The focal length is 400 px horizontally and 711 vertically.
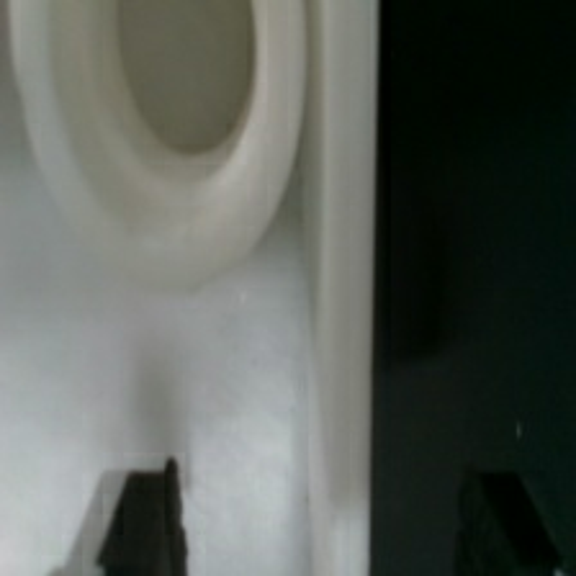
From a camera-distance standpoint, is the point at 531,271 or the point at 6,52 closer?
the point at 6,52

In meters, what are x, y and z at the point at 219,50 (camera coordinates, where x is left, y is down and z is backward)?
(0.013, -0.023, -0.072)

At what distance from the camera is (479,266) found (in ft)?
0.308

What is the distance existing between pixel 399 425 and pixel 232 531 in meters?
0.043

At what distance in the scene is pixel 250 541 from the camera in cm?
10.0

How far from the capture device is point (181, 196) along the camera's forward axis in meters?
0.061

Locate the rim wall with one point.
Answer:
[343, 258]

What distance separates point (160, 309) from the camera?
0.084 m

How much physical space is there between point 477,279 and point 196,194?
67mm

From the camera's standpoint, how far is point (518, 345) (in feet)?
0.329

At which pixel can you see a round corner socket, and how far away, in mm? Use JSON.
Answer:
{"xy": [155, 104], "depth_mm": 73}

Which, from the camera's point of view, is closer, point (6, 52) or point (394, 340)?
point (6, 52)

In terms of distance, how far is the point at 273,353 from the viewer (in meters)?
0.090

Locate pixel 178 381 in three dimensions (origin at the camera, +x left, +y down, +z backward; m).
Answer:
(0.025, 0.012, -0.089)

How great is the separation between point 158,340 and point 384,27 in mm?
58

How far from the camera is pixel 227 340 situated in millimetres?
88

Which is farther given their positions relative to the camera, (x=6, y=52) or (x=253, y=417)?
(x=253, y=417)

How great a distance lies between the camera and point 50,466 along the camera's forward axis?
8.9 cm
